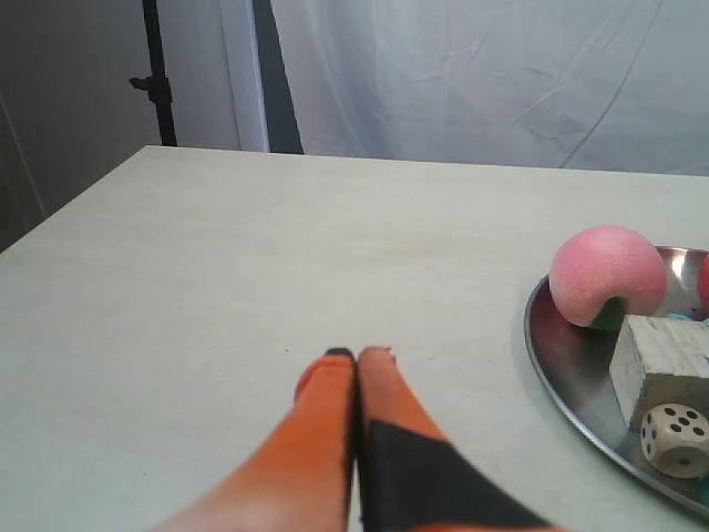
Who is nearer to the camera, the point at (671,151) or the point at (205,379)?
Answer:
Going with the point at (205,379).
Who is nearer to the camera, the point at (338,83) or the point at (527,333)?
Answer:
Going with the point at (527,333).
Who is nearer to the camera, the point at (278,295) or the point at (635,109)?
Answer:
Going with the point at (278,295).
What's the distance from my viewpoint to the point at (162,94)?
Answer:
Maybe 30.9 inches.
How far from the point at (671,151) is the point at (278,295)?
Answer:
It's about 23.5 inches.
